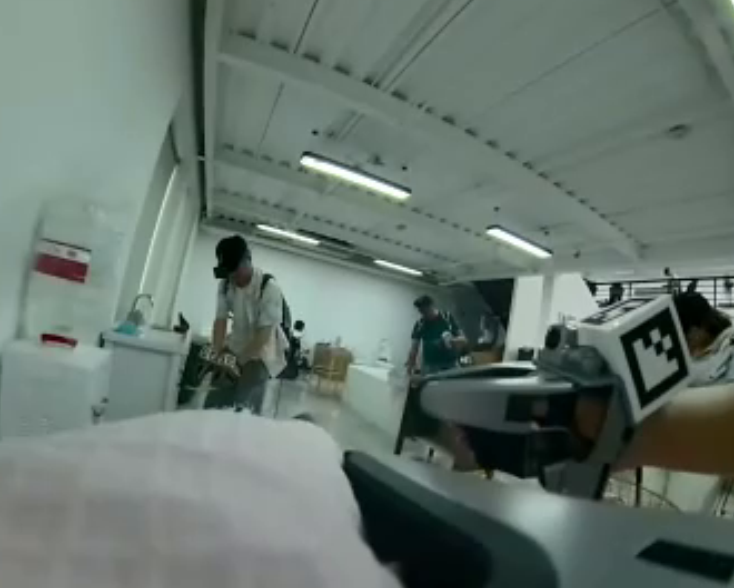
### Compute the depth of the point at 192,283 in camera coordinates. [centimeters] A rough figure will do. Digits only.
444

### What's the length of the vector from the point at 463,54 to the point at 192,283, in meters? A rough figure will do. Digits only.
4.31

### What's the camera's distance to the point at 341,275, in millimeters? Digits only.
5058

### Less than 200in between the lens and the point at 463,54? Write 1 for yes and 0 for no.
1

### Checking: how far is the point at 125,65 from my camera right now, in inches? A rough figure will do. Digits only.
39

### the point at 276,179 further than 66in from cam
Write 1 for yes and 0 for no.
1

